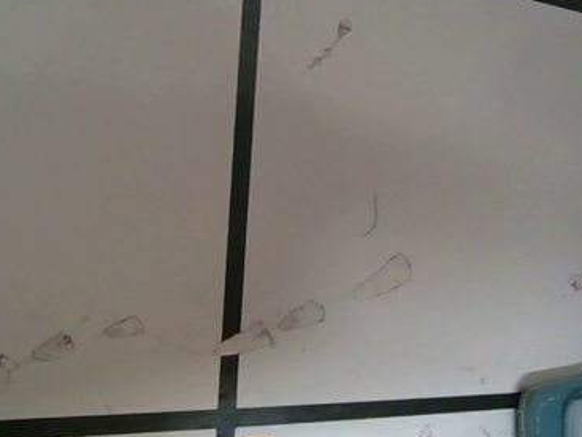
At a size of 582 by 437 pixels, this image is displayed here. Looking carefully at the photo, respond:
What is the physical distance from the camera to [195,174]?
0.12 metres

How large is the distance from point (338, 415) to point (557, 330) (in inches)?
2.48

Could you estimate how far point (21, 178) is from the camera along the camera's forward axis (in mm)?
113

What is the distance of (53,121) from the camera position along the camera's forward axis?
0.376 feet

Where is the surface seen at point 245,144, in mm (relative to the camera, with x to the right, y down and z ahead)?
(-9, -15, 127)

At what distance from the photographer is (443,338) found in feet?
0.47

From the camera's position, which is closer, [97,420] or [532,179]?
[97,420]

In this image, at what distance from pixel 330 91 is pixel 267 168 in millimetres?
22

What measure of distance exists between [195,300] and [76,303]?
0.073 ft

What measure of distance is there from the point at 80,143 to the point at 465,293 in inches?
3.57

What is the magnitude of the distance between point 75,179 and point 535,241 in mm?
107

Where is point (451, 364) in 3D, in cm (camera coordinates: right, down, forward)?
(3.8, 3.4, 14.5)

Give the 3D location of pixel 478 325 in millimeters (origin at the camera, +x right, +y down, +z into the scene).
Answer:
(45, 26, 147)

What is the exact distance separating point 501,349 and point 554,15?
0.08 meters

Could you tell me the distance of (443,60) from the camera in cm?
14.3

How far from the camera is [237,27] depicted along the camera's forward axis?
0.414 ft

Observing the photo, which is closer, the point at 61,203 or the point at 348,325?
the point at 61,203

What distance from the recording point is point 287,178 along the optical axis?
13.0cm

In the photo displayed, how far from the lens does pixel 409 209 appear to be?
14.0 cm

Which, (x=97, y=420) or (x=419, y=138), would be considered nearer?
(x=97, y=420)

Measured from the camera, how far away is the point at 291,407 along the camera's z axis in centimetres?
13.1
